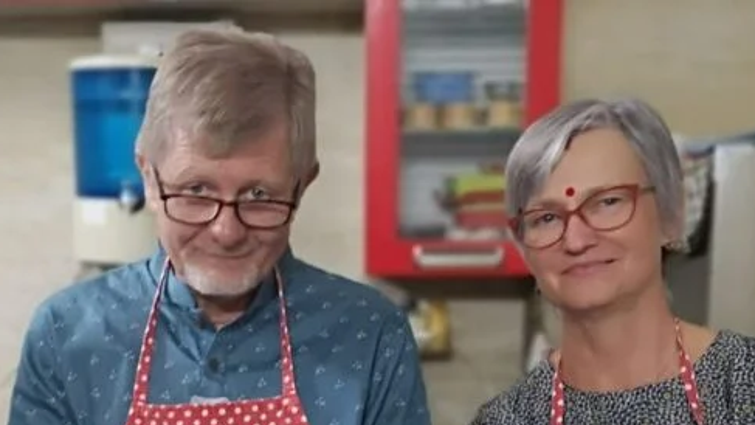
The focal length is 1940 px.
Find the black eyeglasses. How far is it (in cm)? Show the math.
Position in the image: (216, 205)
Edges: (160, 203), (293, 213)
Apparent size = sqrt((293 - 160)^2 + (213 - 203)^2) = 133 px
True size: about 13.4 cm
Depth = focal length * true size / apparent size = 1940 * 13.4 / 133 = 195.5 cm
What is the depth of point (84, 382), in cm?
204.8
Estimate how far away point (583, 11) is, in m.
3.48
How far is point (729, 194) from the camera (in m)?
2.94
